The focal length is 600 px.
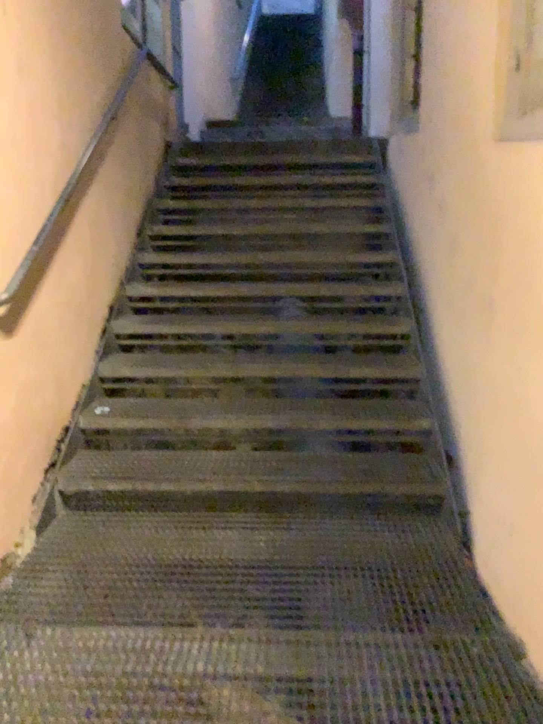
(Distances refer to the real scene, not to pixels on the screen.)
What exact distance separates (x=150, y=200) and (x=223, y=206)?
56 centimetres

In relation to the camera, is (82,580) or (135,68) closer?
(82,580)

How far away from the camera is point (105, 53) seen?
3383mm

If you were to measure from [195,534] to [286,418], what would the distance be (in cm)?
68

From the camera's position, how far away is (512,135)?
2090 mm

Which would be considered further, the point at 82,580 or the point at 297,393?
the point at 297,393

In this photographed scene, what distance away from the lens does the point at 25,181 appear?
235 cm

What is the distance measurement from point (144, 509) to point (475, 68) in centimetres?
232

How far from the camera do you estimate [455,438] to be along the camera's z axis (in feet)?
8.71

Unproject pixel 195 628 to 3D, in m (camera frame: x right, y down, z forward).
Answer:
(-0.23, 0.83, 1.81)

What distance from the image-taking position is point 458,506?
8.07 ft

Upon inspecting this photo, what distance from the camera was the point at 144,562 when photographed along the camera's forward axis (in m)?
2.15

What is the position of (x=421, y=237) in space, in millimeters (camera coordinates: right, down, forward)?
(883, -681, 3484)

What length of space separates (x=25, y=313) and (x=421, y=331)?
211 cm

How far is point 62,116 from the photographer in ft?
8.93

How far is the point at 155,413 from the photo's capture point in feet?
9.16

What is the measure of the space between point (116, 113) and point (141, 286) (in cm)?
103

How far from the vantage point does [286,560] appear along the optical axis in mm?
2152

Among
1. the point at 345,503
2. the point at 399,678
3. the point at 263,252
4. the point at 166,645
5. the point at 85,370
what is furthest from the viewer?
the point at 263,252

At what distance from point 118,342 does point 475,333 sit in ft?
6.06

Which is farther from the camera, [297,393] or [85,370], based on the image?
[297,393]

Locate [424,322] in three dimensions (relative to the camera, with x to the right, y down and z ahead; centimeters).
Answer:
(88, -18, 342)

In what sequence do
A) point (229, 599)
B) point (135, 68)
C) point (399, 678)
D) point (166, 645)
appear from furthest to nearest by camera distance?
1. point (135, 68)
2. point (229, 599)
3. point (166, 645)
4. point (399, 678)
